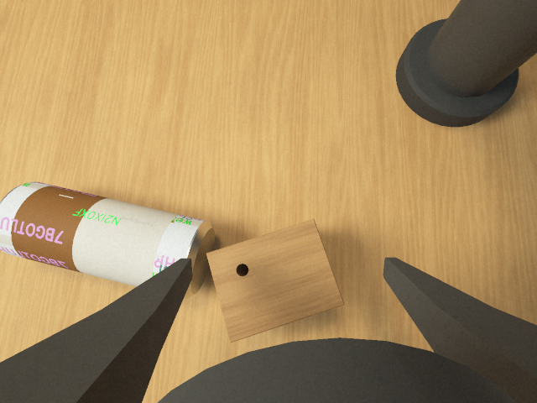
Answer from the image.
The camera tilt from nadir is 12 degrees.
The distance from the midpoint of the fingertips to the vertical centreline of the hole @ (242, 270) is 2.5 cm.
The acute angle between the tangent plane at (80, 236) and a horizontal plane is 5 degrees.
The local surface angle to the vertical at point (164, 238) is 73 degrees.
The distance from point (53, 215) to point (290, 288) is 15.3 cm.
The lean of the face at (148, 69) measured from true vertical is 90 degrees.
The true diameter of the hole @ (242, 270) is 0.7 cm.
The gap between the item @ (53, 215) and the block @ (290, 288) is 0.8 cm.
